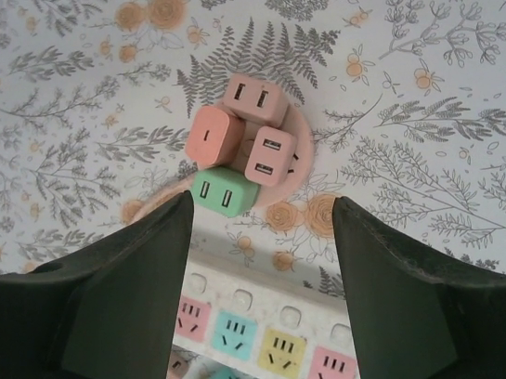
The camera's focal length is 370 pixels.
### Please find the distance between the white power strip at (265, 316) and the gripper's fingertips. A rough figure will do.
19 cm.

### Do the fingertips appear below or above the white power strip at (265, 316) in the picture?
The fingertips appear above the white power strip at (265, 316) in the picture.

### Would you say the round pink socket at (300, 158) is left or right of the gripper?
The round pink socket at (300, 158)? right.

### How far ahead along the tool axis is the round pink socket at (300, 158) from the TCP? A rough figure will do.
About 11 cm.

